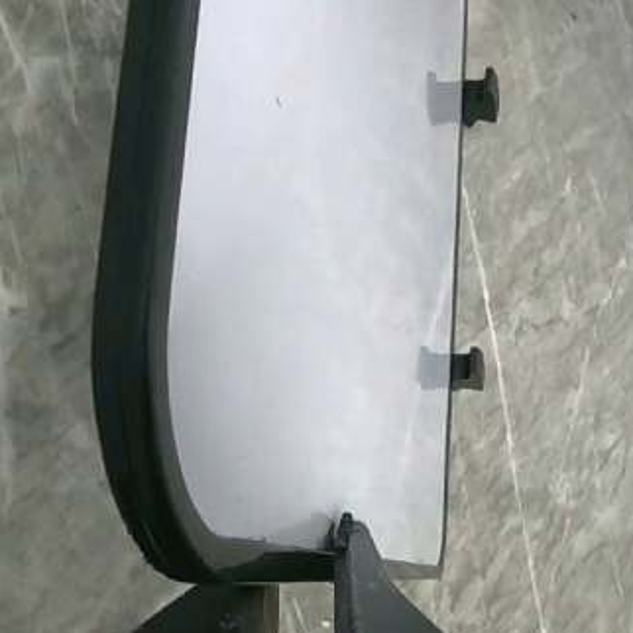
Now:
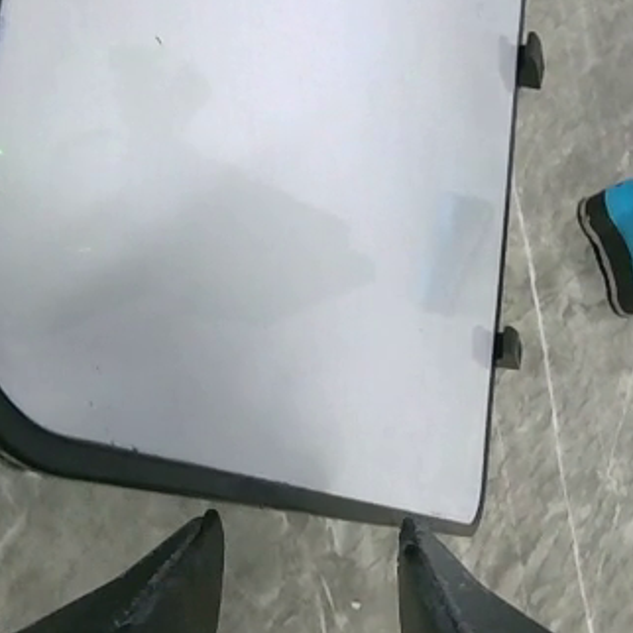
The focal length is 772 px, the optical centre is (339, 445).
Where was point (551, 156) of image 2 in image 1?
[501, 180]
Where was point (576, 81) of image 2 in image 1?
[523, 109]
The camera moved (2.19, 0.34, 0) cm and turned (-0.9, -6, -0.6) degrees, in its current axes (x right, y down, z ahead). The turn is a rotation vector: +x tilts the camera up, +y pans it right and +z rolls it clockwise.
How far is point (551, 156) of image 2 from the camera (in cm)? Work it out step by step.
In image 1: (501, 180)
Lens distortion: small
Without the rotation = (501, 180) rotated by (0.9, 6, 0.6) degrees = (592, 161)
Shift in x = 592 − 551 = 41 px
Pixels from centre = 592 − 339 = 253 px
Depth = (focal length × move right − pixels from centre × move ahead) / shift = (772 × 2.19 − 253 × 0) / 41 = (1690.68 − 0) / 41 = 1690.68 / 41 = 41.2 cm
